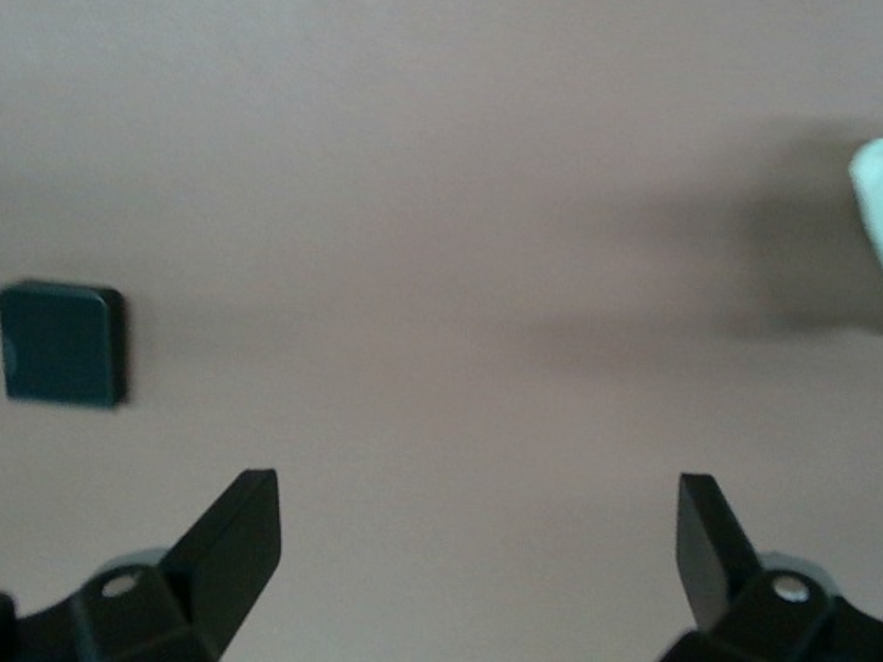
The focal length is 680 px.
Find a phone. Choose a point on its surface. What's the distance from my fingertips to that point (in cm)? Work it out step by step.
Where the fingertips would meet: at (484, 490), depth ≈ 16.4 cm
Phone: at (64, 343), depth ≈ 44.3 cm
Forward = object depth - fingertip depth = 44.3 - 16.4 = 27.9 cm
Right of the fingertips ≈ -29.5 cm
Down from the fingertips ≈ 0.6 cm
Total distance = sqrt(forward^2 + right^2 + down^2) = sqrt(27.9^2 + (-29.5)^2 + 0.6^2) = 40.6 cm
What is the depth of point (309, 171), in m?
0.428
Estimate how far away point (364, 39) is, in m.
0.409
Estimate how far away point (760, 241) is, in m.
0.430
